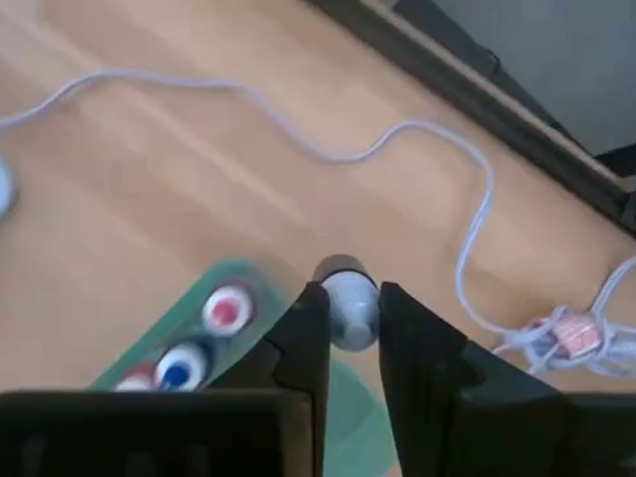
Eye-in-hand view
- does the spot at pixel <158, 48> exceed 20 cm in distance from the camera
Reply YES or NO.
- YES.
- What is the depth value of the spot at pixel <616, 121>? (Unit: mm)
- Its depth is about 1013 mm.
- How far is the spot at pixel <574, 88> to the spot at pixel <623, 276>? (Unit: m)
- 0.832 m or so.
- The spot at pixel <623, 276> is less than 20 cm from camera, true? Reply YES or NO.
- NO.
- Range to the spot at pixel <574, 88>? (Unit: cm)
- I'd say 101.7 cm.
